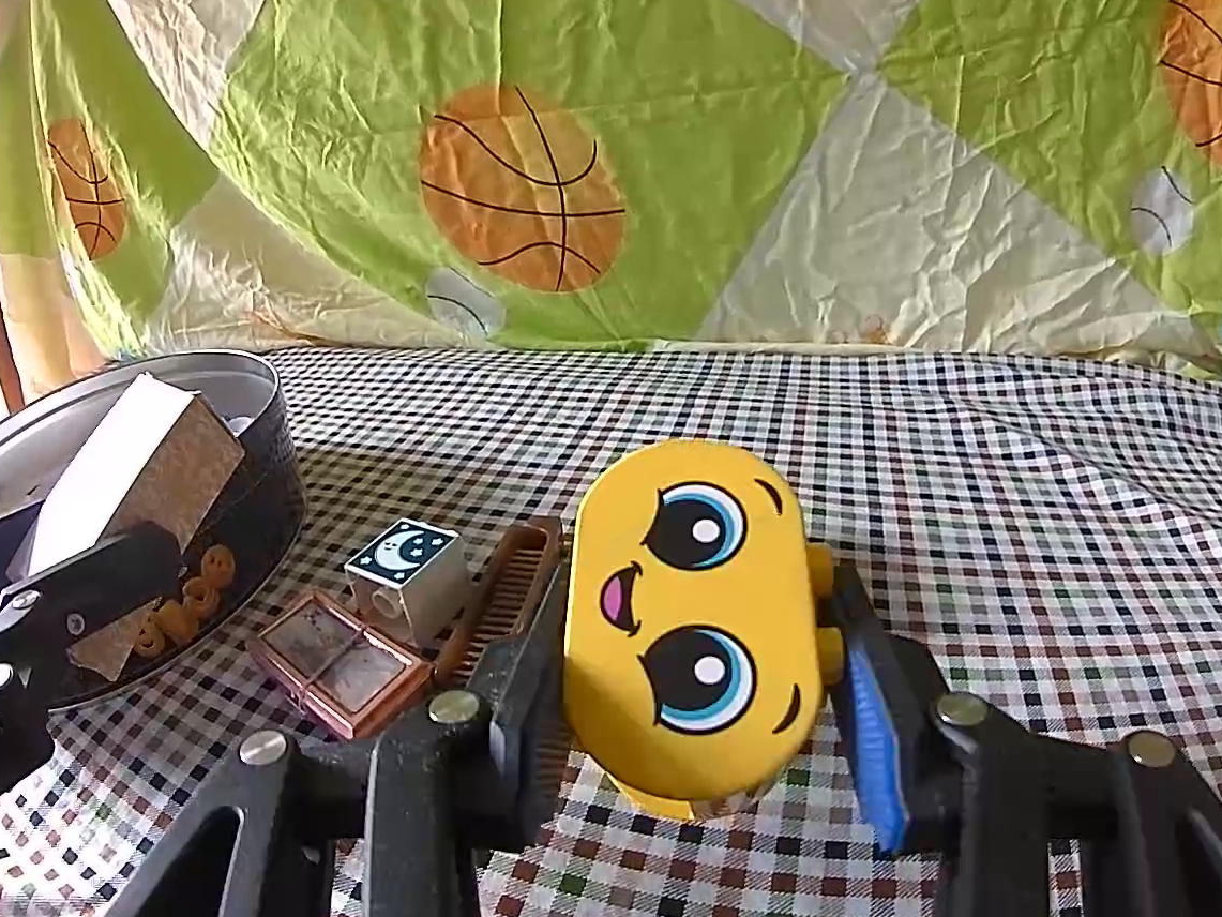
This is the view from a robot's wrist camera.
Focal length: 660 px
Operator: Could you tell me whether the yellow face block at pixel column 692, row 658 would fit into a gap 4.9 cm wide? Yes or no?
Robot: Yes.
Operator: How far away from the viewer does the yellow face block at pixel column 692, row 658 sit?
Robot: 9.0 cm.
